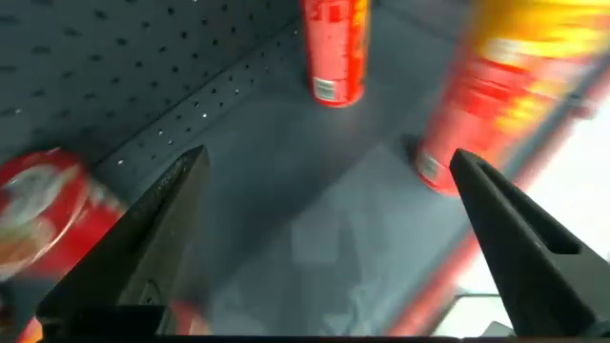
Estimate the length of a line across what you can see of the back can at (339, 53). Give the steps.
Actual size ≈ 5.7 cm
Edge pixels: (308, 53), (366, 53)
Size in pixels = 366 - 308 = 58 px
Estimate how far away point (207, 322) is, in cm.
27.3
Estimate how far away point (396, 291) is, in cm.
27.0
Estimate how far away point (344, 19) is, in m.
0.257
